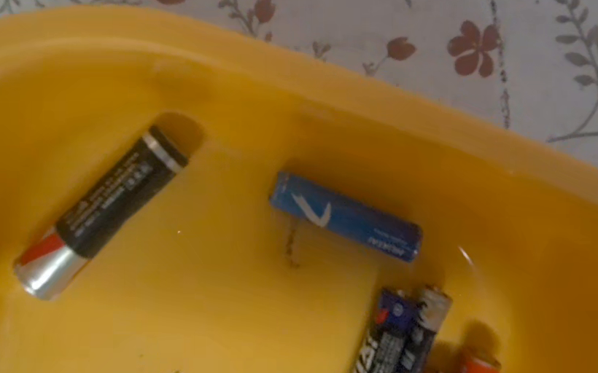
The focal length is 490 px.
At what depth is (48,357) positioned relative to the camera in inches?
5.37

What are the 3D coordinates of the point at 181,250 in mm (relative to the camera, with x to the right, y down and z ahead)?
(-33, 16, 140)

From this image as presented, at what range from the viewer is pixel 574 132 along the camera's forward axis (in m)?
0.16

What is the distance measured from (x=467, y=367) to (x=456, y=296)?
19mm

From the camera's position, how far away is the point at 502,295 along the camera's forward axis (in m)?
0.15

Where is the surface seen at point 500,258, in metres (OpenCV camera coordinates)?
(0.060, 0.019, 0.149)

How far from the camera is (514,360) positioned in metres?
0.15

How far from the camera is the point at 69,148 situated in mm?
127

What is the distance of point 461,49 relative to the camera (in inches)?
5.86

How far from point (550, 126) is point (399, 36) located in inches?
2.18

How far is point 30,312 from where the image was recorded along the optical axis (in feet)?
0.44

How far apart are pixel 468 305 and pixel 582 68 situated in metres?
0.08

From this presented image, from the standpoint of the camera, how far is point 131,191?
0.13 meters

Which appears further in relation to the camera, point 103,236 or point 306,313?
point 306,313

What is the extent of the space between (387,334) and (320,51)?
78mm

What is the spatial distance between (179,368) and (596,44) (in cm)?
15.8

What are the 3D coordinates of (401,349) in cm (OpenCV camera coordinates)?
(2.9, 4.2, 14.2)

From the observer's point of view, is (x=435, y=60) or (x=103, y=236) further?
(x=435, y=60)

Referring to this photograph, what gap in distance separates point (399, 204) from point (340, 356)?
0.04 meters

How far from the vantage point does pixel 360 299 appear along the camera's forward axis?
0.15 m
